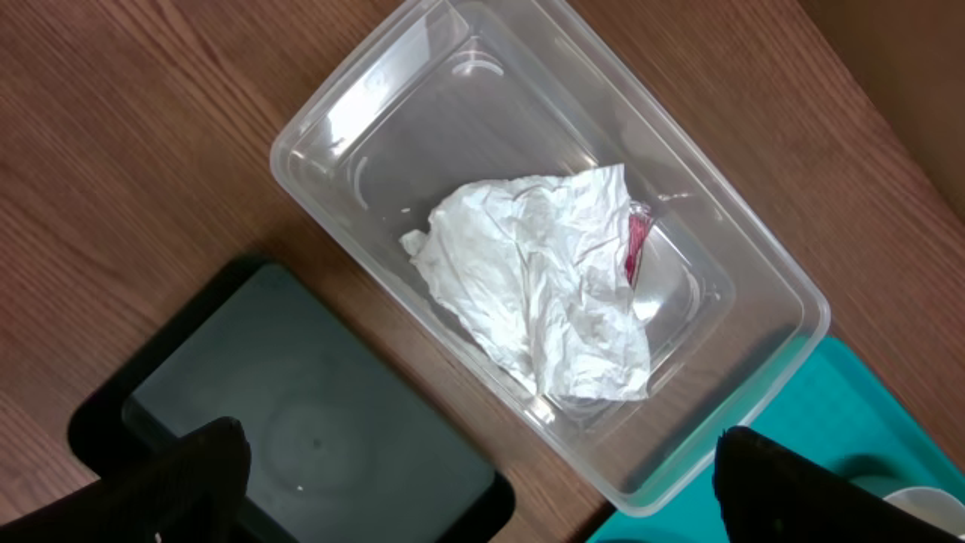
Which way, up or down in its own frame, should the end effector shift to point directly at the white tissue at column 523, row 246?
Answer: Down.
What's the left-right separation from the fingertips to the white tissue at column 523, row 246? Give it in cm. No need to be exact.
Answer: Right: 3 cm.
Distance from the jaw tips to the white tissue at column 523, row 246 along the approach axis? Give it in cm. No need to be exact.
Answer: ~24 cm.
